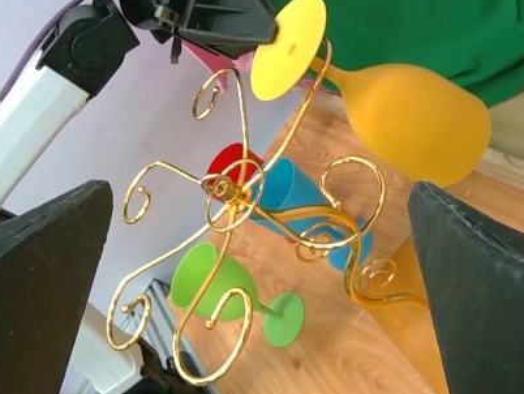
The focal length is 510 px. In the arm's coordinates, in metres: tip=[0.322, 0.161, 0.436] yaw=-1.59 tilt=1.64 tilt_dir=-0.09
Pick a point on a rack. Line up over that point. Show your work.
Rack: pixel (236, 200)
Where the gripper would land: right of the image
Error right in the image ≈ -0.123 m
Error up in the image ≈ 0.125 m
Image right, in the arm's axes = (cos(yaw), sin(yaw)) = (cos(-1.59), sin(-1.59)) = (-0.019, -1.000)
Image up, in the arm's axes = (-sin(yaw), cos(yaw)) = (1.000, -0.019)
Move = error right × image right + error up × image up = -0.123 × (-0.019, -1.000) + 0.125 × (1.000, -0.019) = (0.127, 0.121) m
Goal = tip + move = (0.322, 0.161) + (0.127, 0.121) = (0.449, 0.282) m
Distance to move = √(0.127² + 0.121²) = 0.175 m
Already lined up (within 0.02 m)? 0.175 ≥ 0.02, so no
